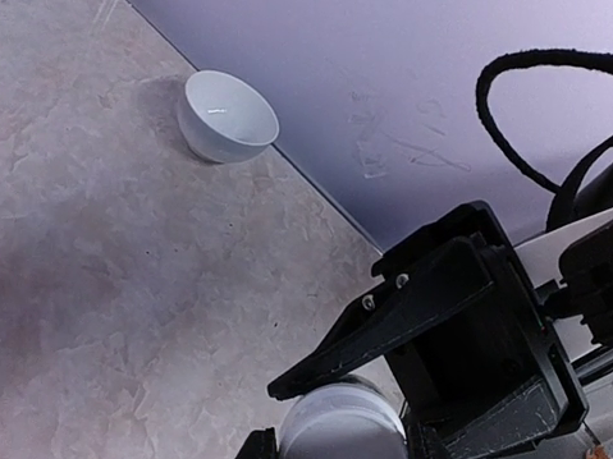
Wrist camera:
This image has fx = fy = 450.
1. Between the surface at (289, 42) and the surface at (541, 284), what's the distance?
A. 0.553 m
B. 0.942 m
A. 0.553 m
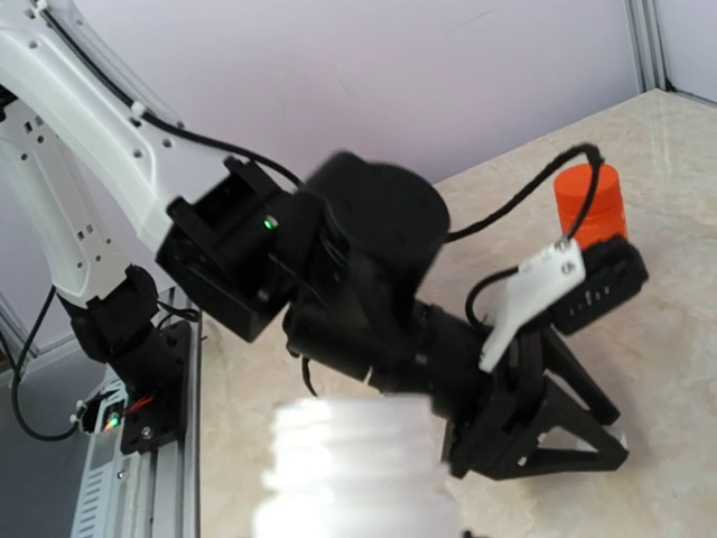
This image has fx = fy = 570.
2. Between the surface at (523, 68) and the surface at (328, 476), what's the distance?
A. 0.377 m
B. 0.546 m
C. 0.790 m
C. 0.790 m
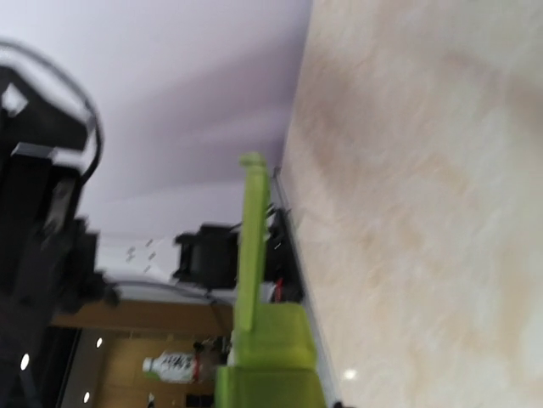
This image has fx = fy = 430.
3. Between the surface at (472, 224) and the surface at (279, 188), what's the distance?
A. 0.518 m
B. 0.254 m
A. 0.518 m
